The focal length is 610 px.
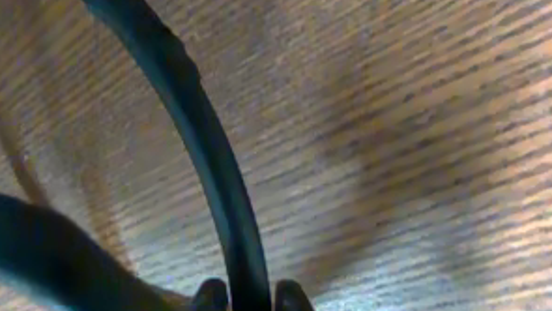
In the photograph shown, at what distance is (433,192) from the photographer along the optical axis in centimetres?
10.0

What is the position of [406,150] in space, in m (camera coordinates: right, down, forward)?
(0.021, -0.001, 0.099)

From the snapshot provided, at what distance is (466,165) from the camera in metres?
0.095

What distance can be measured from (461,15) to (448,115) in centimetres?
1.5

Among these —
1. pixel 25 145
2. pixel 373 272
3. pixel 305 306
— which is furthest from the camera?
pixel 25 145

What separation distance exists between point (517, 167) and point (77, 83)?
89 mm

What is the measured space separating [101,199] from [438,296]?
7.6 cm

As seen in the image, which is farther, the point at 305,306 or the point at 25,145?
the point at 25,145

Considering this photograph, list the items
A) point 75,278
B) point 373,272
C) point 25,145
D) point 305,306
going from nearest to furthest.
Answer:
point 75,278 < point 305,306 < point 373,272 < point 25,145

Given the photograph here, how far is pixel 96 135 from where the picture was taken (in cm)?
13.2

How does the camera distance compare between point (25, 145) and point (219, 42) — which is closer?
point (219, 42)

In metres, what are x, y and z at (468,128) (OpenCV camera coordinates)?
(0.029, -0.004, 0.093)

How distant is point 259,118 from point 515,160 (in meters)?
0.043

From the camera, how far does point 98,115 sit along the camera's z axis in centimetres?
13.0

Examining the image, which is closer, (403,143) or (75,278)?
(75,278)

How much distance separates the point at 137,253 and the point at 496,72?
8.8cm

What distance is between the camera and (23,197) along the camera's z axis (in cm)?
15.3

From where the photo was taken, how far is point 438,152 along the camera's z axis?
0.097 meters

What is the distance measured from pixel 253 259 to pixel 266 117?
2.6 cm

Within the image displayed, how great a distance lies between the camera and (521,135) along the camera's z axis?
9.0 centimetres

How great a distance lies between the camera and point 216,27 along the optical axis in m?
0.108

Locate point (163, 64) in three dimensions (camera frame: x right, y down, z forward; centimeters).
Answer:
(-1.8, -1.4, 9.5)

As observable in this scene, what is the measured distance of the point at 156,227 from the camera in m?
0.133
